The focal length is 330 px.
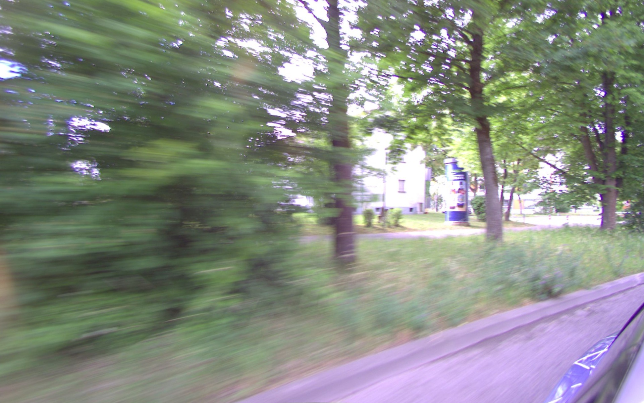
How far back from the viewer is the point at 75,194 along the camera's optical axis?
2364 millimetres

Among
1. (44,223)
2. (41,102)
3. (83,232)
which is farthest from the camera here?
(83,232)

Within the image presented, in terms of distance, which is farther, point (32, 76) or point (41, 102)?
point (32, 76)

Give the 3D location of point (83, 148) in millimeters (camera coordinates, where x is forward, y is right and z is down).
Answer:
(2650, -1867, -376)

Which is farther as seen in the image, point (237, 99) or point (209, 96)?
point (237, 99)

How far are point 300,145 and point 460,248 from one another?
5.54m

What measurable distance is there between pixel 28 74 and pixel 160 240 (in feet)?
5.51

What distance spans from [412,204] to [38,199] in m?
30.4

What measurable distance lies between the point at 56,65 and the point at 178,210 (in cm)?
144

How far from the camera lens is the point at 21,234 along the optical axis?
2341 mm

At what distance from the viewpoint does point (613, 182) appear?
13.1m

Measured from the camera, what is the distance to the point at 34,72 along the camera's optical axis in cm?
260

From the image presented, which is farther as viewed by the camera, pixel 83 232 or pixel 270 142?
pixel 270 142

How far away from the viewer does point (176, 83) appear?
2357 mm

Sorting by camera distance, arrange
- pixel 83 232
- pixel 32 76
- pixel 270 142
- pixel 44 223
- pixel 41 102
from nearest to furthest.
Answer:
pixel 41 102 < pixel 32 76 < pixel 44 223 < pixel 83 232 < pixel 270 142

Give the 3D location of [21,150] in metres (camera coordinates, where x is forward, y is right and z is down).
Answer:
(2.89, -2.57, -0.39)

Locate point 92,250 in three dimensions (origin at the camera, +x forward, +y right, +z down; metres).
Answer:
(2.78, -1.88, 0.42)

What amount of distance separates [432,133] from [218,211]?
361 inches

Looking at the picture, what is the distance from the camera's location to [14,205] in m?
2.54

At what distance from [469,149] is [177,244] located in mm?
16993

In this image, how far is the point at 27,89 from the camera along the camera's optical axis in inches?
86.6

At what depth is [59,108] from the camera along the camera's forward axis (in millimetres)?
2049

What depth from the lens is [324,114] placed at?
3.39 metres
